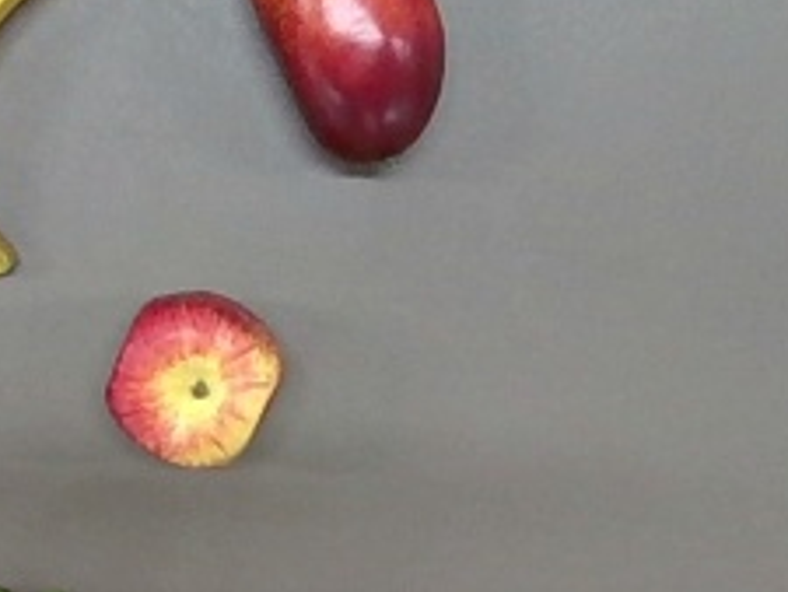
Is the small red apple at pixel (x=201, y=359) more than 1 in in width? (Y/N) Y
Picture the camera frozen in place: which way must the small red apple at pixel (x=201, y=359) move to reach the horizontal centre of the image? right
